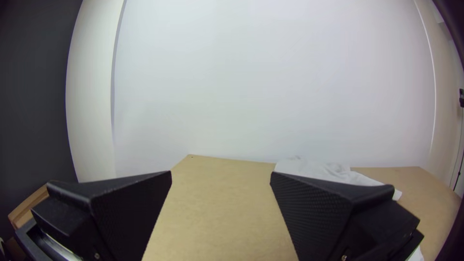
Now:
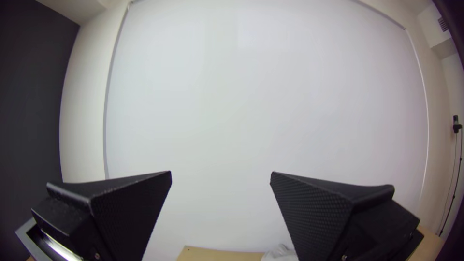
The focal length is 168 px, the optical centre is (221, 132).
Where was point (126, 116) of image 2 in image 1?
[139, 26]
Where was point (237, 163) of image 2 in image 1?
[247, 54]
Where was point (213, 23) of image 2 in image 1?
out of view
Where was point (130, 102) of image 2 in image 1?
[145, 14]
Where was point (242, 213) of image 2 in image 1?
[253, 109]
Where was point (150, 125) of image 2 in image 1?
[163, 28]
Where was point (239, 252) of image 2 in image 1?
[248, 161]
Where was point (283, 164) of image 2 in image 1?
[294, 58]
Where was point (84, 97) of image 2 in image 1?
[97, 25]
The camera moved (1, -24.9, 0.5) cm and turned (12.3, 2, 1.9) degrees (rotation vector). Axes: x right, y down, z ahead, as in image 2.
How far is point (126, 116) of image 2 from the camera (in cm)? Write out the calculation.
Same point in image 1: (139, 26)
Lens distortion: too large to triangulate
Depth ≈ 60.8 cm
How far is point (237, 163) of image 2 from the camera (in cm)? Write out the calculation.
Same point in image 1: (247, 54)
Lens distortion: too large to triangulate
Depth ≈ 54.4 cm
